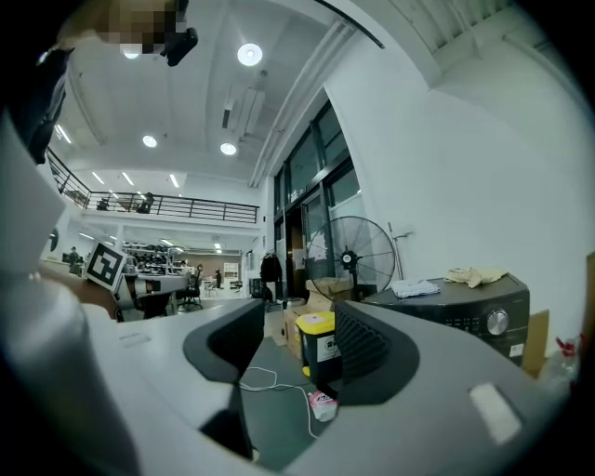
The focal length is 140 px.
proximity winner pixel (274, 287) vs pixel (223, 208) = pixel (274, 287)
distance camera to pixel (351, 268) (metres) = 1.15
pixel (324, 111) depth (from camera) (metres) = 2.69
lens-to-pixel (212, 139) distance (metres) = 3.97
depth at pixel (208, 283) (metres) = 5.84
pixel (191, 291) depth (metres) = 2.76
